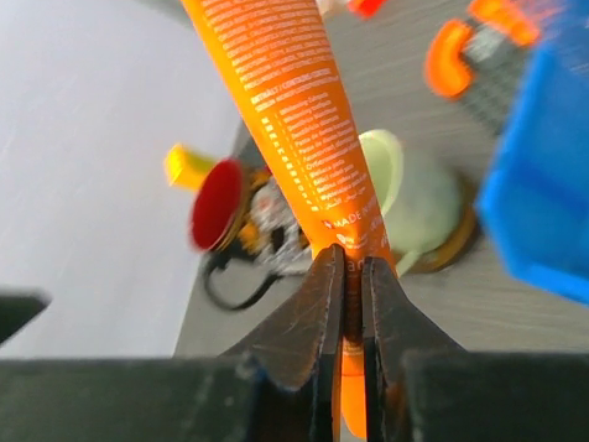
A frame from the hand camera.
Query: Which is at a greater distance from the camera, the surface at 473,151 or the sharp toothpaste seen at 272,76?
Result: The surface at 473,151
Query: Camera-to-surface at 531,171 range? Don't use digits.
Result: Thirty-two centimetres
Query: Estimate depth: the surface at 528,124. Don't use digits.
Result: Thirty-one centimetres
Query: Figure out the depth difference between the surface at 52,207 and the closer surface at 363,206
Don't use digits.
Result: Seventy centimetres
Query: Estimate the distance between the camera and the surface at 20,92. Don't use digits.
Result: Eighty centimetres
